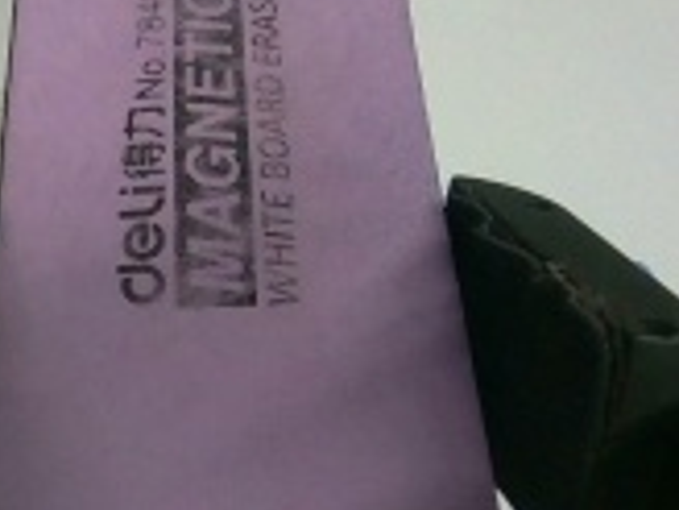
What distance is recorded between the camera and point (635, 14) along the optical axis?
0.342 m

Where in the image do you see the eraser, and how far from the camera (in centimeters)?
[229, 234], 9.3 centimeters

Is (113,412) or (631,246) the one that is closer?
(113,412)

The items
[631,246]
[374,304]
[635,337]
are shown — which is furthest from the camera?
[631,246]

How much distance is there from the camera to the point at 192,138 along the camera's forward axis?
9.2 cm

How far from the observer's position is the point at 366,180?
0.095 m

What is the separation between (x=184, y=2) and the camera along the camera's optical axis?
3.81 inches

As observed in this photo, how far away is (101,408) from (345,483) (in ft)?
0.084

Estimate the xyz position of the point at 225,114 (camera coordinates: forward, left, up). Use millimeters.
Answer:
(92, 12, 14)

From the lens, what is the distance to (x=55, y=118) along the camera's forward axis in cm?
9.6

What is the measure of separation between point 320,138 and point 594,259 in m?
0.028

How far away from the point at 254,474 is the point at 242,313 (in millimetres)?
16

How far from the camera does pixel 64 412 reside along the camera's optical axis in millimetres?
91

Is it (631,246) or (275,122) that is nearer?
(275,122)

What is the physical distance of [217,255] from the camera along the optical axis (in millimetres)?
94

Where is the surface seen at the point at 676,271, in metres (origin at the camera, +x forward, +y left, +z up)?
(0.270, -0.089, -0.004)

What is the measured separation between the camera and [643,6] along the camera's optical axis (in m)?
0.347
